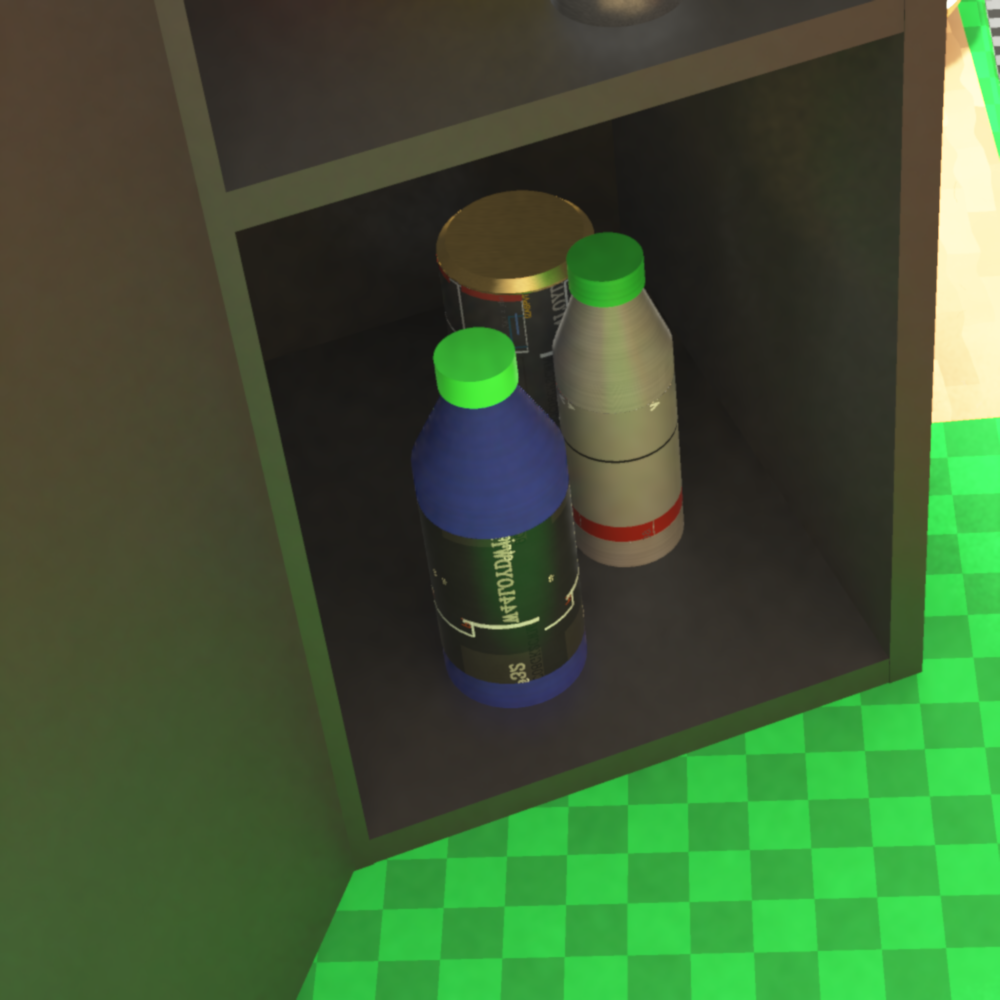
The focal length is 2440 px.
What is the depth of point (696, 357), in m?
1.121
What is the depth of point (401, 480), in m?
1.089
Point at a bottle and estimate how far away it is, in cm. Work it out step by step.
Pixel: (498, 529)
Edges: (422, 529), (571, 505)
Apparent size = sqrt((571 - 422)**2 + (529 - 505)**2) = 151 px
True size ~ 5.8 cm
Depth = focal length * true size / apparent size = 2440 * 5.8 / 151 = 93.7 cm
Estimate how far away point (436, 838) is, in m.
0.963
